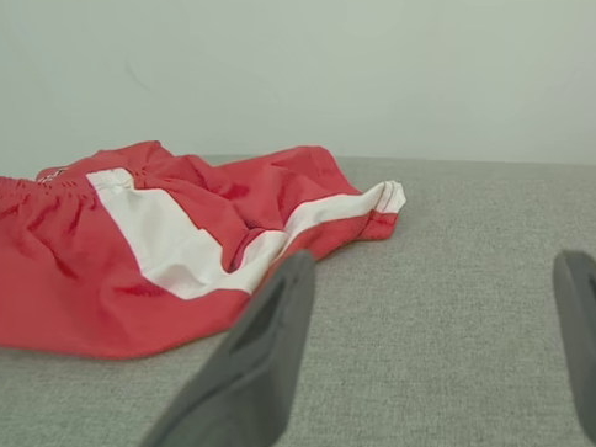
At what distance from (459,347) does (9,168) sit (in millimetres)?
620

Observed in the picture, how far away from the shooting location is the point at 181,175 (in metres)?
0.400

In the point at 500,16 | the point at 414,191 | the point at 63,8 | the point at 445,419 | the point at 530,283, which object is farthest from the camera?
the point at 63,8

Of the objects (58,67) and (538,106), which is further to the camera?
(58,67)

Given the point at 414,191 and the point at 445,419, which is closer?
the point at 445,419

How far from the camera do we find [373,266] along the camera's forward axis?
321 mm

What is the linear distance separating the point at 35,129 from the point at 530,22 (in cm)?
52.7

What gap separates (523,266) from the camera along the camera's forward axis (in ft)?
0.995

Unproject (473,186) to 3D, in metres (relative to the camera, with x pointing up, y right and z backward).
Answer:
(0.025, 0.118, -0.395)

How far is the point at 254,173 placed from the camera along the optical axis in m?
0.394

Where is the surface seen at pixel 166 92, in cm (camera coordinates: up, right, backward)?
(13.4, -13.0, -65.3)

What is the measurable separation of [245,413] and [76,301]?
240 mm

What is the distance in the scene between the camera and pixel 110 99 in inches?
26.36

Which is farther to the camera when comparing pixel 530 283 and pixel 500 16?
pixel 500 16

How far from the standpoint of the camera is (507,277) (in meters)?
0.297

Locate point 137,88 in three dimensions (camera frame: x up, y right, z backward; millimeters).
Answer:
(139, -159, -657)

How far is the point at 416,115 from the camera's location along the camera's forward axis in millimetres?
603

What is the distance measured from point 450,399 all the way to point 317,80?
0.431 metres

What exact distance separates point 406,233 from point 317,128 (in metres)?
0.307

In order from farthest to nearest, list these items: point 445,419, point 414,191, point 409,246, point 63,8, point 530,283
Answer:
point 63,8 → point 414,191 → point 409,246 → point 530,283 → point 445,419

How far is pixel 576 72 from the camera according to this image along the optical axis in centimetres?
54.6

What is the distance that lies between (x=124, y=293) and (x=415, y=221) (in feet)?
0.534

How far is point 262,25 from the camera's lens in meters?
0.598
